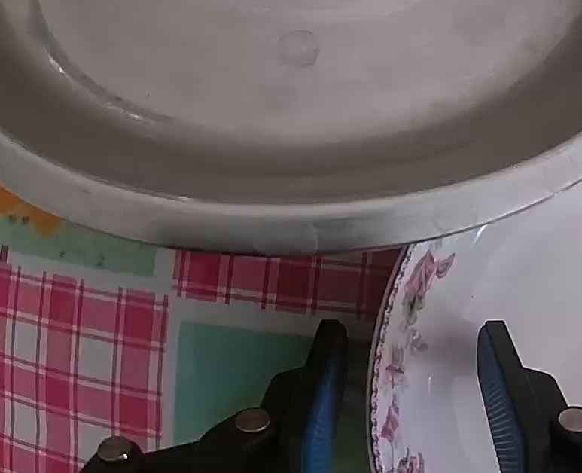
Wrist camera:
[request] Depth estimate for pixel (313, 441), please.
[reply] 7.7 cm
[request] how far past pixel (556, 71) is pixel (571, 331), depth-wise
[reply] 2.1 cm
[request] Is pixel (340, 274) less than 8.4 cm from the camera?
[reply] no
[request] So is pixel (73, 351) further from the camera than 30 cm, would you say?
[reply] no
